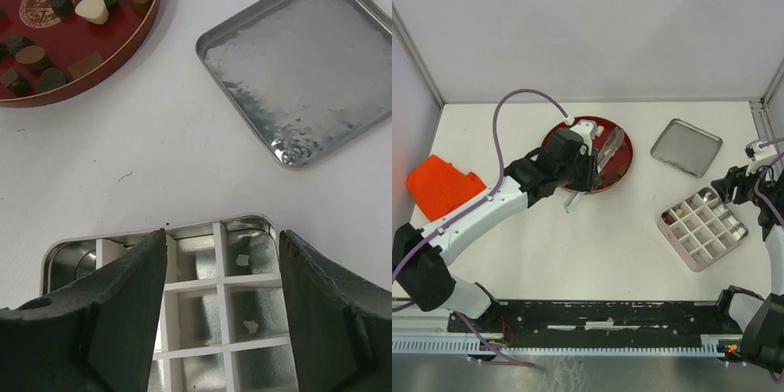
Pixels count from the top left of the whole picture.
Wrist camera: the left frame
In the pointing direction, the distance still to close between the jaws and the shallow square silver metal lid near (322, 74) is 23.9 cm.
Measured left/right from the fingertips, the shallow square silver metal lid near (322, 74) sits 9.9 cm right.
